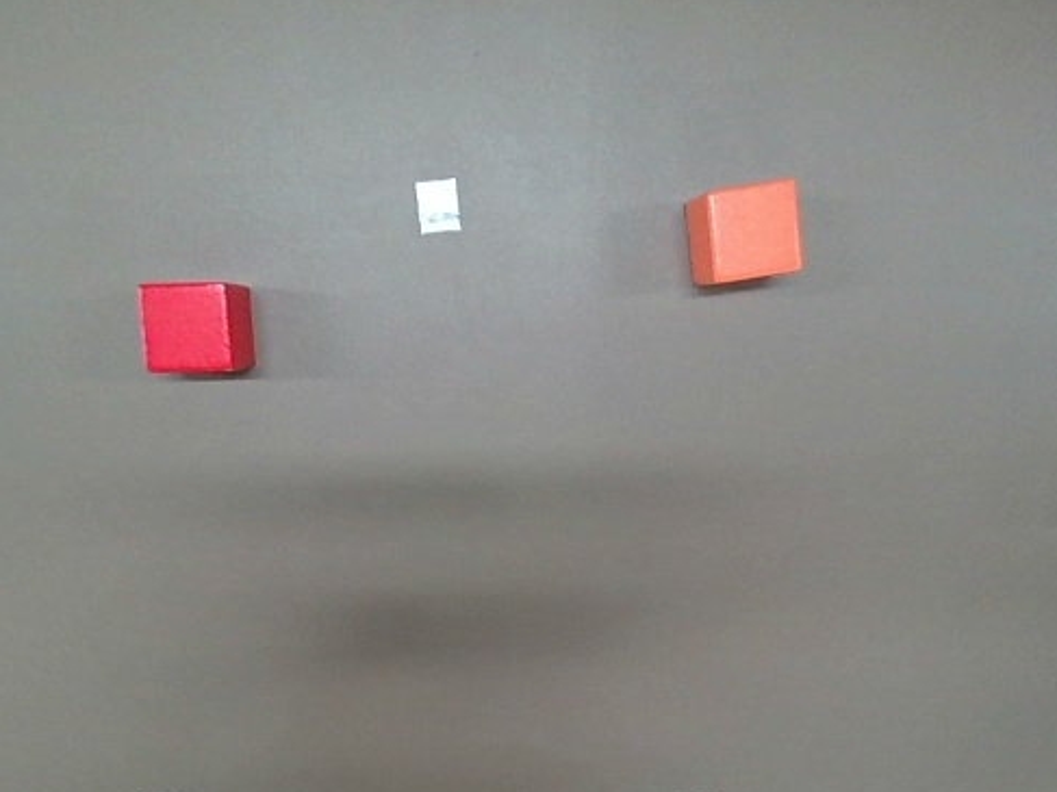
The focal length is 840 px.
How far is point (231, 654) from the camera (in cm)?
55.5
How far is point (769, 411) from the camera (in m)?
0.525
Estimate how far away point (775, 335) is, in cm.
51.4
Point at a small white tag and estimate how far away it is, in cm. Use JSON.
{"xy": [437, 207], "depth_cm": 49.2}
